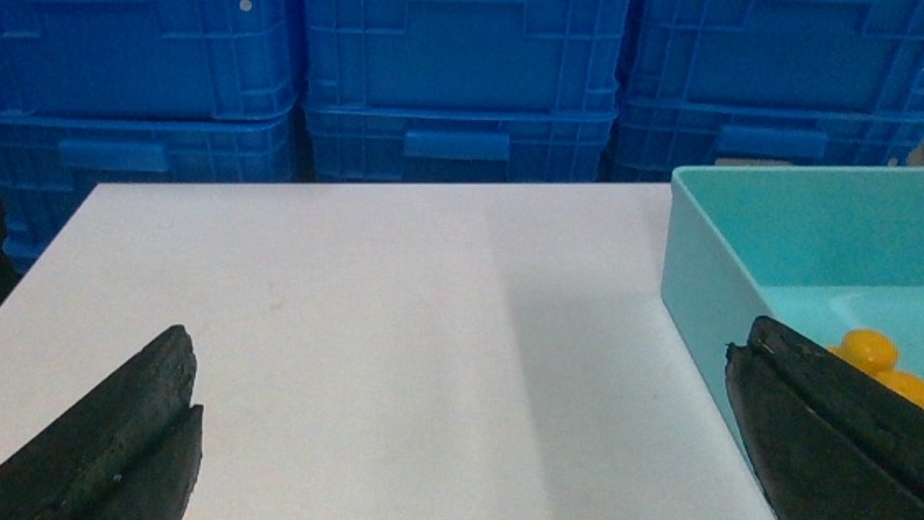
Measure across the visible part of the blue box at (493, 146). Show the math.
Actual size ≈ 29.3 cm
Edge pixels: (312, 143), (601, 148)
Size in pixels = √((601 − 312)² + (148 − 143)²) = 289 px
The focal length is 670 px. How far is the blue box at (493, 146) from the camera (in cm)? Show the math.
Distance from the camera = focal length × actual size / size in pixels = 670 × 29.3 / 289 = 67.9 cm
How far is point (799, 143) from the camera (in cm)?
66.8
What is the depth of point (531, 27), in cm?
60.6
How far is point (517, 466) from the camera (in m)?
0.367
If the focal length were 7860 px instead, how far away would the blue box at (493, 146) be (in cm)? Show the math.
Distance from the camera = focal length × actual size / size in pixels = 7860 × 29.3 / 289 = 796.9 cm
